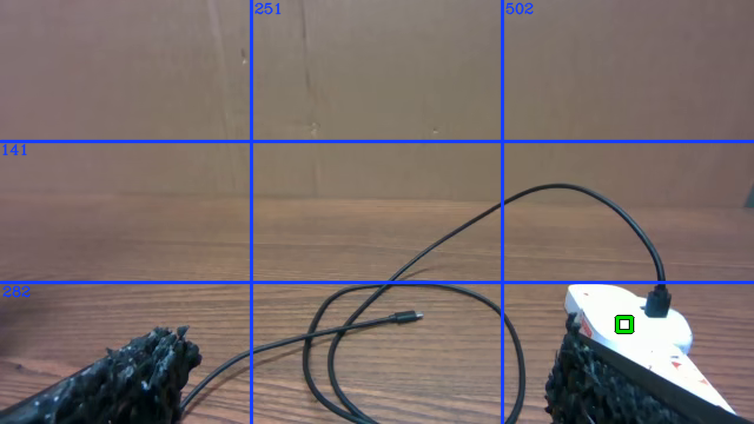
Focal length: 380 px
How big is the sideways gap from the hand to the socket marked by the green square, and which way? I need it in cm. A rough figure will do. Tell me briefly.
Approximately 19cm to the right.
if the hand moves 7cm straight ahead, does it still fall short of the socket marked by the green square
Yes.
